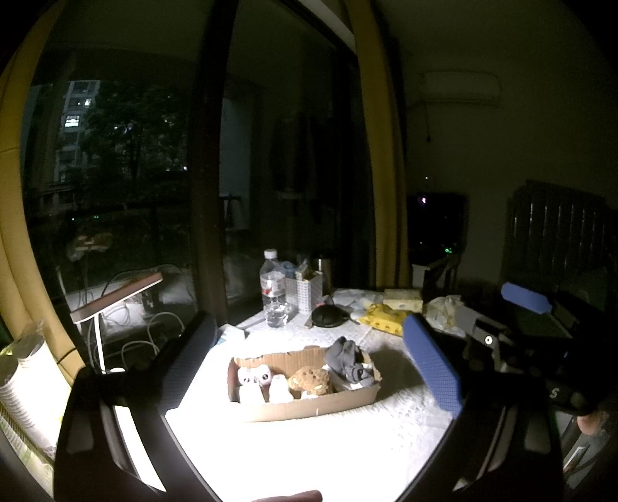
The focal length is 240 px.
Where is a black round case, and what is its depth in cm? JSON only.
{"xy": [328, 316], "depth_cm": 63.6}
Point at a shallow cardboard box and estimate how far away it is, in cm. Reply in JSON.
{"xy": [309, 406], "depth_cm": 32.2}
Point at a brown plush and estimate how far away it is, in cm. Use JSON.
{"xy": [311, 380], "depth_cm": 35.9}
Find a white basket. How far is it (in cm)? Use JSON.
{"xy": [309, 290], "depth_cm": 70.9}
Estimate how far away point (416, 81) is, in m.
1.691
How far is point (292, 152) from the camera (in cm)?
91.8
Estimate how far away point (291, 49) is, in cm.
81.6
